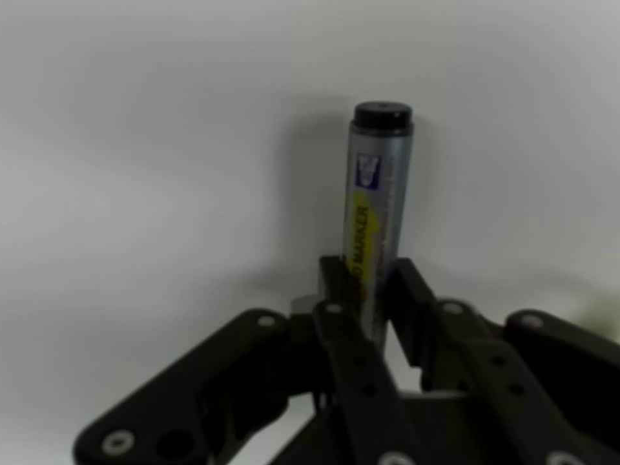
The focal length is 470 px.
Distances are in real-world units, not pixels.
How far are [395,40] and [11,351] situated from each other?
0.191 m

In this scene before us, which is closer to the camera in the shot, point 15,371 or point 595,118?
point 595,118

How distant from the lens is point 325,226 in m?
0.173

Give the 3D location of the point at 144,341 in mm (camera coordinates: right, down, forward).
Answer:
(-68, 45, 192)

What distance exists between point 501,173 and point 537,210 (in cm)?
2.1

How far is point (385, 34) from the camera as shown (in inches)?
5.77

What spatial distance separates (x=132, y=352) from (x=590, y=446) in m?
0.166

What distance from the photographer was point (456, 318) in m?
0.125

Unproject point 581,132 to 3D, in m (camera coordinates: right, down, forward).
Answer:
(0.090, -0.033, 0.163)

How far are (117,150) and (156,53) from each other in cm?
3.5

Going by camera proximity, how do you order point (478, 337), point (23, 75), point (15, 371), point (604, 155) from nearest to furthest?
point (478, 337)
point (23, 75)
point (604, 155)
point (15, 371)

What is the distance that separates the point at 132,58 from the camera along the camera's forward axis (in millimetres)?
146

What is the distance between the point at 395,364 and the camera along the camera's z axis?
0.664 feet

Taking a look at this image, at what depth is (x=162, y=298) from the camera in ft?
0.602

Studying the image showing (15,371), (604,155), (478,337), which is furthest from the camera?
(15,371)

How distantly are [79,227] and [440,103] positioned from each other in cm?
13.3

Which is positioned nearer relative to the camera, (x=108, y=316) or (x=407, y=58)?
(x=407, y=58)

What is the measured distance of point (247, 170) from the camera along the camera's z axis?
16.3 cm

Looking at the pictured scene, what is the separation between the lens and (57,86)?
148mm

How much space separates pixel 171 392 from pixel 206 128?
92 millimetres

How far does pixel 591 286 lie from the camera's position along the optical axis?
189 millimetres

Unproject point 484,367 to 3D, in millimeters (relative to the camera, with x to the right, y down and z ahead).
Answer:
(35, 27, 98)
